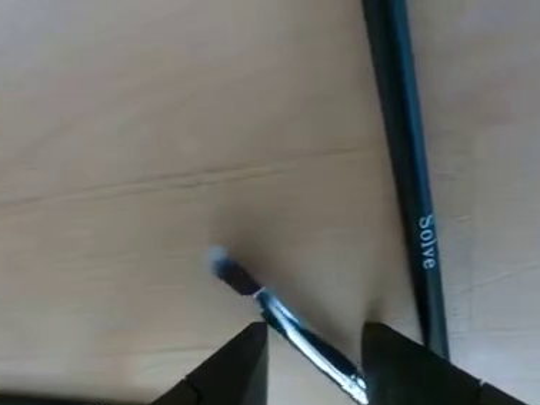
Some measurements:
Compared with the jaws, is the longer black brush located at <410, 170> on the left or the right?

Right

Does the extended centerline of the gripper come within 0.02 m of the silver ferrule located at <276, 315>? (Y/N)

Y

